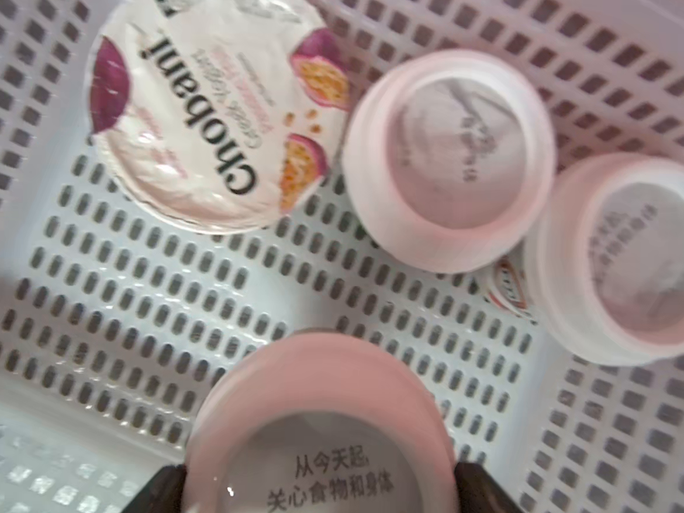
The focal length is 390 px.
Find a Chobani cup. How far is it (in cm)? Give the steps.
Location: (218, 85)
Edge pixels: (115, 176), (320, 17)
Size in pixels = sqrt((320 - 115)^2 + (176 - 17)^2) = 259 px
Actual size: about 9.5 cm
Distance from the camera = focal length * actual size / size in pixels = 390 * 9.5 / 259 = 14.3 cm
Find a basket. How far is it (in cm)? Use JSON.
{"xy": [4, 334], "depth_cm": 19.4}
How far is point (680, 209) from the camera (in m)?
0.14
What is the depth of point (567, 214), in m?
0.13
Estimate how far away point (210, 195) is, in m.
0.15
